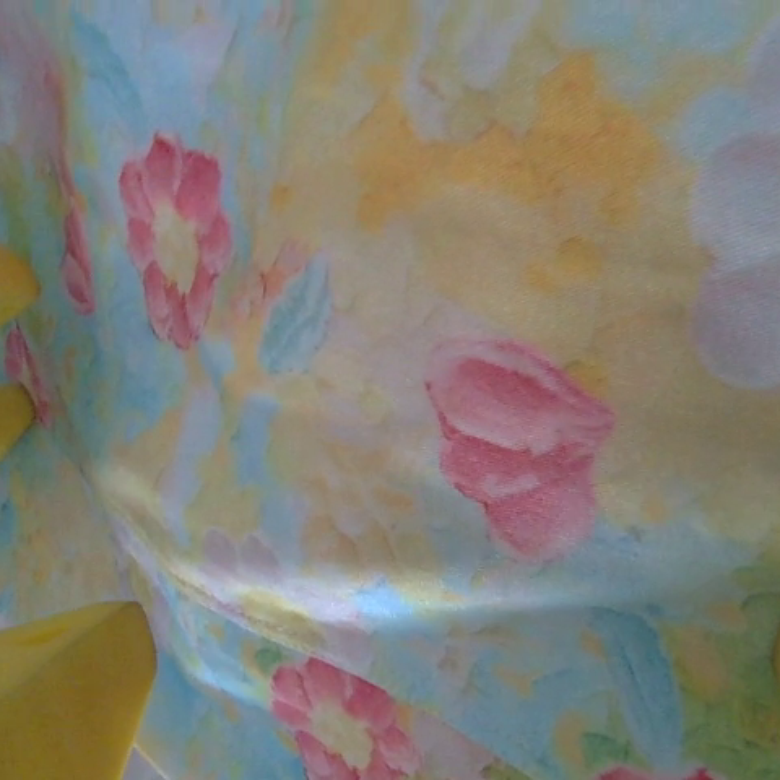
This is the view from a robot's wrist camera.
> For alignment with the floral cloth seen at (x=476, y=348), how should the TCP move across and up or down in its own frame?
The sideways and vertical offset from the gripper's axis to the floral cloth seen at (x=476, y=348) is 0.002 meters right and 0.033 meters up.
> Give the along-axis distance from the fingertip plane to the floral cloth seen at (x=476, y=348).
Along where the gripper points, the separation between its tips and the floral cloth seen at (x=476, y=348) is 0.029 meters.
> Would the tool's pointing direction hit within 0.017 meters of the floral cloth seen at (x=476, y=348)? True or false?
false
